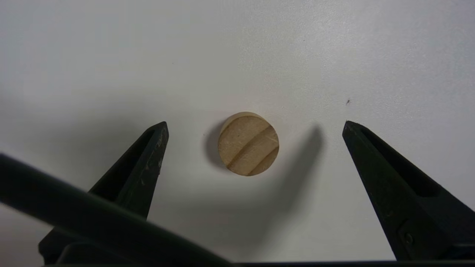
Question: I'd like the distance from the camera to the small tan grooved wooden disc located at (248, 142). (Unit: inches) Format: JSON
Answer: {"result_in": 4.8}

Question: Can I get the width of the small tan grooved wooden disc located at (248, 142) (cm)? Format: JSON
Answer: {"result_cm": 3.2}

